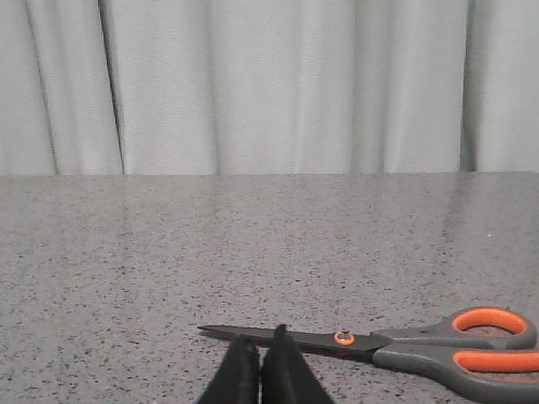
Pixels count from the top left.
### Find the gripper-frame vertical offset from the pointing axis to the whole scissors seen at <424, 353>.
86 mm down

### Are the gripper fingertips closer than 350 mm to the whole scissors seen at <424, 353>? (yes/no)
yes

